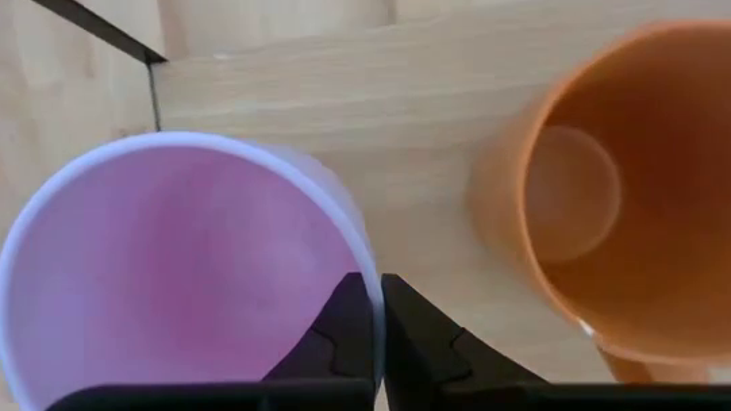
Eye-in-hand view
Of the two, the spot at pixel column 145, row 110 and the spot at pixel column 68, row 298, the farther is the spot at pixel column 145, row 110.
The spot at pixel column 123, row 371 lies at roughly 11.3cm from the camera.
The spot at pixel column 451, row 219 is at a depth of 21.2cm.
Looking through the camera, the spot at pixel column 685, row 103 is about 14.7cm away.
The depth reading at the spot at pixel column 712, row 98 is 13.9cm.
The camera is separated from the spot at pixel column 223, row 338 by 14.4cm.
